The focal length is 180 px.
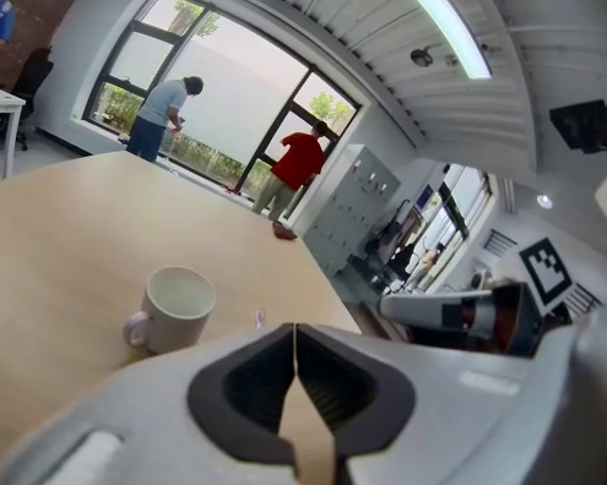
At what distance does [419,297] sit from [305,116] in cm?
268.5

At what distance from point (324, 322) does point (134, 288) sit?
407mm

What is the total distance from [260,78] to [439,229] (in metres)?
5.231

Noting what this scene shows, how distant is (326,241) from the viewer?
2.453 metres

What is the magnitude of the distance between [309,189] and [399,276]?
1980 mm

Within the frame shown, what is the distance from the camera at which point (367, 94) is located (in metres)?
2.016

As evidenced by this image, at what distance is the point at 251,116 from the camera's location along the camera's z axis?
2005 mm

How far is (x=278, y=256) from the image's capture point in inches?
25.00

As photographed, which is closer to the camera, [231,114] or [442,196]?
[231,114]

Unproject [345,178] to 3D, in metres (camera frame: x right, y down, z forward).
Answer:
(0.500, -0.756, 2.098)

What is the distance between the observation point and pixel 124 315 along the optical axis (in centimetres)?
16.7

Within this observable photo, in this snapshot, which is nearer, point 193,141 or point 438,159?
point 193,141

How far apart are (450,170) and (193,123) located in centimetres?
494.2

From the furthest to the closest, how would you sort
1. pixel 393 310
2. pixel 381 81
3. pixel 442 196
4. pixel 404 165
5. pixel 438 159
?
pixel 442 196
pixel 404 165
pixel 438 159
pixel 381 81
pixel 393 310

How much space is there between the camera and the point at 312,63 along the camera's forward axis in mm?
1827

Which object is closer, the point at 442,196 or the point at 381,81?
the point at 381,81

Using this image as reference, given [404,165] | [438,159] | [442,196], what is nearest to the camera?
[438,159]

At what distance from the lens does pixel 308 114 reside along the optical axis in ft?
7.147

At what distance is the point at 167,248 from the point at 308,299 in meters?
0.373

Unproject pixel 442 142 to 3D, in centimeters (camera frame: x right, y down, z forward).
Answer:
(215.7, -149.3, 228.8)

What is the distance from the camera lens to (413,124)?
7.642ft

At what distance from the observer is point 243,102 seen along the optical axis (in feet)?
6.172

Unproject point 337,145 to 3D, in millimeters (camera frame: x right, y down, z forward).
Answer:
(511, -1391, 2449)
